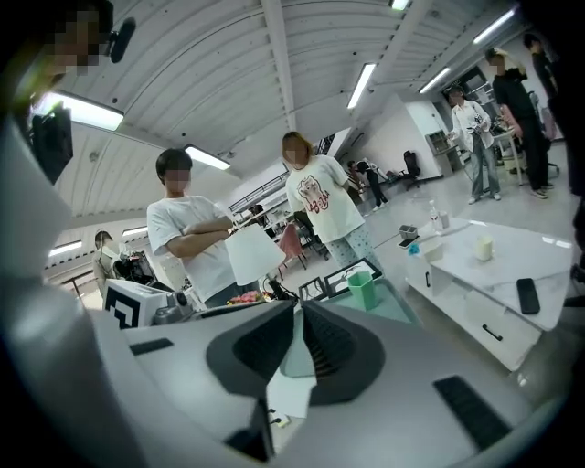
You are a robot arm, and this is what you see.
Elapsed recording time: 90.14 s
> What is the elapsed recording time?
90.14 seconds
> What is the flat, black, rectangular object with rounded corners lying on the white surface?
A mobile phone.
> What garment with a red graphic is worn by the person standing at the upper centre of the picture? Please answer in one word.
T-shirt
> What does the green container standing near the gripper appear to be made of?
It appears to be made of plastic.
> Give me the depth of the cup at <363, 290>.
0.30 meters.
